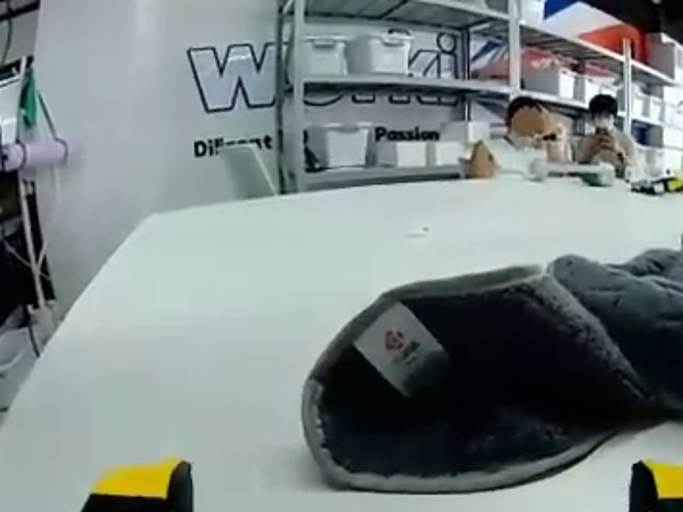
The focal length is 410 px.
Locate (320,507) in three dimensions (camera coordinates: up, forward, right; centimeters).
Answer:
(-10.1, 14.4, -1.3)

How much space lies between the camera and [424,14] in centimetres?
244.8

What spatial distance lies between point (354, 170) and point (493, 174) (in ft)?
2.576

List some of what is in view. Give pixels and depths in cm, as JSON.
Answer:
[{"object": "towel", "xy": [535, 366], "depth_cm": 16.6}]

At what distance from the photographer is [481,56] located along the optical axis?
2.948 m

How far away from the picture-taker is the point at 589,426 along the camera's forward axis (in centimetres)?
15.6

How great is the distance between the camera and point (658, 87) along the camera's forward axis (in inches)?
140.66

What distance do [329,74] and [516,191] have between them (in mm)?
1521

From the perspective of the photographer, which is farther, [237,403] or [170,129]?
[170,129]

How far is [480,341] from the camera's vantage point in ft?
0.570

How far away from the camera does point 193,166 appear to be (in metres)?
2.511

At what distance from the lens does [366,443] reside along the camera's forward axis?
0.548 feet

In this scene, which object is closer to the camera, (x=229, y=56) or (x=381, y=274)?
(x=381, y=274)

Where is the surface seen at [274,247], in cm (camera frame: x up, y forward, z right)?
(1.3, 56.4, -9.5)

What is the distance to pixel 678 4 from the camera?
106.29 inches

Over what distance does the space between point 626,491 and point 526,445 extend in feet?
0.170

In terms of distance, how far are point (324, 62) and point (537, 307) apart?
2256 millimetres

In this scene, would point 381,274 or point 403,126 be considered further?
point 403,126
